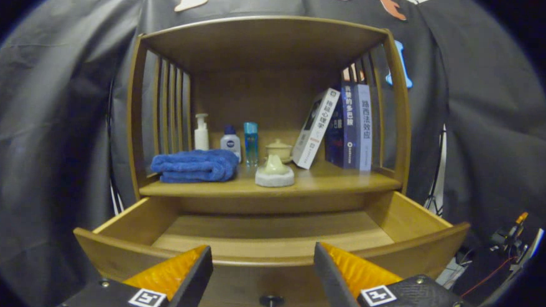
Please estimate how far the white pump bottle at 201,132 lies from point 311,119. Just about 33.4 centimetres.
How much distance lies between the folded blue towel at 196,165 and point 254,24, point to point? That's roughly 35.8 centimetres.
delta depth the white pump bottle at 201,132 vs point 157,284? Looks like 53.2 centimetres.
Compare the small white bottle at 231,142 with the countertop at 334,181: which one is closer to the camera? That's the countertop.
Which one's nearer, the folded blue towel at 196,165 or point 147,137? Looks like the folded blue towel at 196,165.
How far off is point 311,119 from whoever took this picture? It's roughly 58.8 centimetres from the lens.
